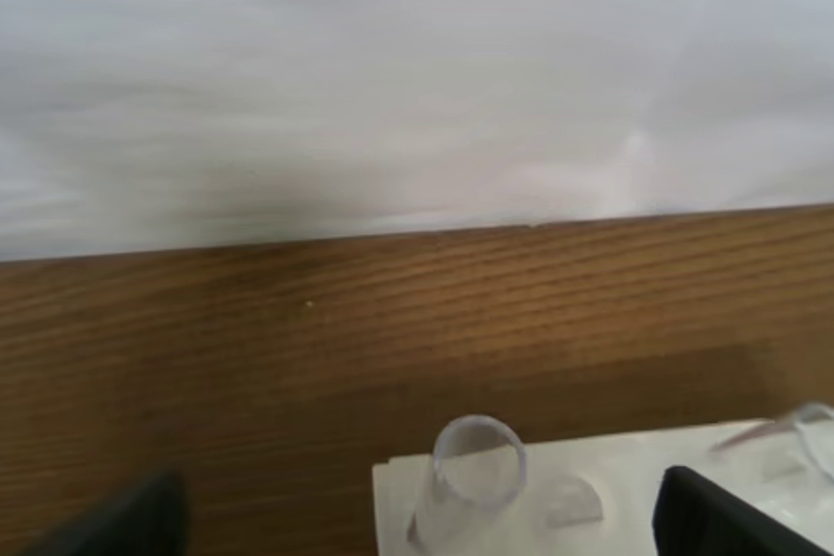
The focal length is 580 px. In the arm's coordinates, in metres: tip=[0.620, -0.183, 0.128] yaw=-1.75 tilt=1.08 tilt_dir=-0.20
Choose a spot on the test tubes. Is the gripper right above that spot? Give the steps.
Test tubes: pixel (463, 481)
Where the gripper would land: (411, 554)
Gap right in the image ≈ 0.012 m
Gap up in the image ≈ 0.017 m
Image right, in the arm's axes = (cos(yaw), sin(yaw)) = (cos(-1.75), sin(-1.75)) = (-0.178, -0.984)
Image up, in the arm's axes = (-sin(yaw), cos(yaw)) = (0.984, -0.178)
Move = gap right × image right + gap up × image up = 0.012 × (-0.178, -0.984) + 0.017 × (0.984, -0.178) = (0.015, -0.015) m
Target = tip + move = (0.620, -0.183) + (0.015, -0.015) = (0.635, -0.198) m
Length of the move = √(0.015² + (-0.015)²) = 0.021 m
Lined up (within 0.02 m)? 0.021 ≥ 0.02, so no
